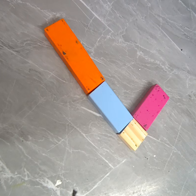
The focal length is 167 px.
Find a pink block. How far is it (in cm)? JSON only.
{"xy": [150, 106], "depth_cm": 23.3}
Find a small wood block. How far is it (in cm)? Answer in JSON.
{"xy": [133, 134], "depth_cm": 22.1}
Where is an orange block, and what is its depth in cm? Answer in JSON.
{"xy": [74, 56], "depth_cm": 20.7}
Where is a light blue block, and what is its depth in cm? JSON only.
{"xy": [109, 106], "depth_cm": 21.4}
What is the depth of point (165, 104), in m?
0.259
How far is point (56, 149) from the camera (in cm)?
20.4
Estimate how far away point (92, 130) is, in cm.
21.9
